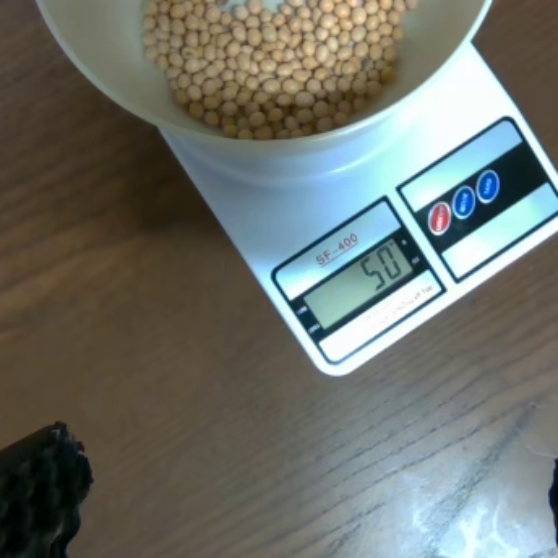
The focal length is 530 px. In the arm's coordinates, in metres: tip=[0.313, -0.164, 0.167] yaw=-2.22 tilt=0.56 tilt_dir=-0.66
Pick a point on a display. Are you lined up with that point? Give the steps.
Display: at (382, 268)
Where the gripper would land: (317, 381)
Offset right in the picture ≈ 0.030 m
Offset up in the picture ≈ 0.056 m
Picture right, in the arm's axes = (cos(yaw), sin(yaw)) = (cos(-2.22), sin(-2.22)) = (-0.605, -0.797)
Picture up, in the arm's axes = (-sin(yaw), cos(yaw)) = (0.797, -0.605)
Move = offset right * picture right + offset up * picture up = 0.030 * (-0.605, -0.797) + 0.056 * (0.797, -0.605) = (0.026, -0.058) m
Target = tip + move = (0.313, -0.164) + (0.026, -0.058) = (0.339, -0.222) m
Distance to move = sqrt(0.026^2 + (-0.058)^2) = 0.064 m
Lined up (within 0.02 m)? 0.064 >= 0.02, so no
